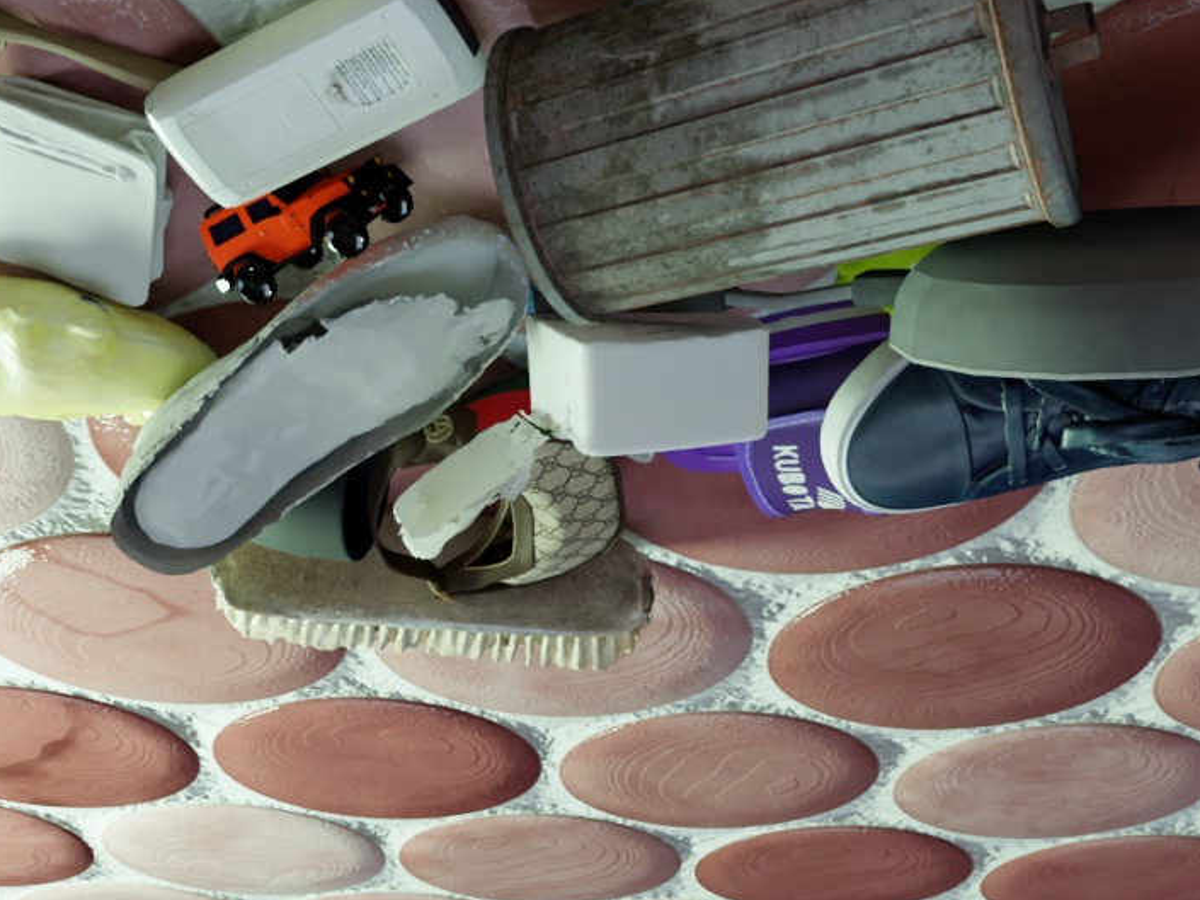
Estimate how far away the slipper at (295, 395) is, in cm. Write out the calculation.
Opposite edges: (112, 535), (523, 262)
Physical size across the line of sight ≈ 24.1 cm
Apparent size = √((523 − 112)² + (535 − 262)²) = 493 px
Focal length ≈ 1560 px
Depth = focal length × physical size ÷ apparent size = 1560 × 24.1 ÷ 493 = 76.3 cm
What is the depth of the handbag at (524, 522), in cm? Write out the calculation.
Opposite edges: (375, 511), (622, 511)
Physical size across the line of sight ≈ 13.7 cm
Apparent size = 622 − 375 = 247 px
Depth = focal length × physical size ÷ apparent size = 1560 × 13.7 ÷ 247 = 86.5 cm
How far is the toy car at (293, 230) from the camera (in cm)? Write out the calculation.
Opposite edges: (213, 265), (413, 196)
Physical size across the line of sight ≈ 9.5 cm
Apparent size = √((413 − 213)² + (265 − 196)²) = 212 px
Depth = focal length × physical size ÷ apparent size = 1560 × 9.5 ÷ 212 = 69.9 cm
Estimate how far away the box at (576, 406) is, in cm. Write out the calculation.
Opposite edges: (395, 502), (767, 363)
Physical size across the line of sight ≈ 18.5 cm
Apparent size = √((767 − 395)² + (502 − 363)²) = 397 px
Depth = focal length × physical size ÷ apparent size = 1560 × 18.5 ÷ 397 = 72.7 cm
